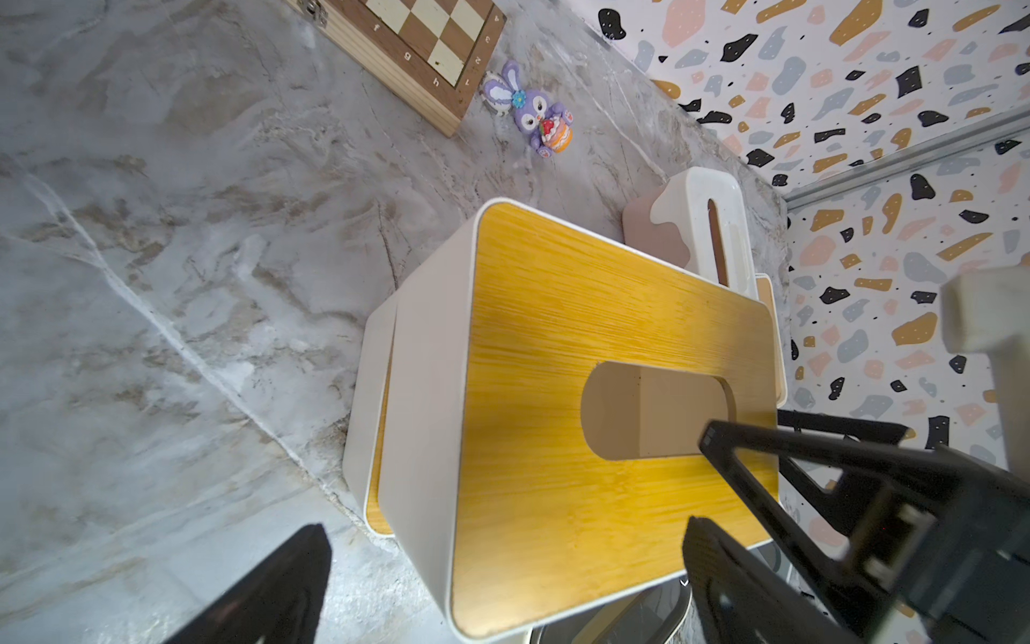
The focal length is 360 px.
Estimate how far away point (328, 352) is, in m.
0.26
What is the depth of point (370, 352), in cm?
23.4
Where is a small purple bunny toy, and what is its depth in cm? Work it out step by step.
Pixel: (541, 119)
Opposite edges: (494, 73), (567, 145)
Span in the image = sqrt((567 - 494)**2 + (145 - 73)**2) = 103 px
True span ~ 9.3 cm
Depth = focal length * true span / span in the image = 360 * 9.3 / 103 = 32.5 cm
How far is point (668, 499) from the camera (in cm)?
15.3
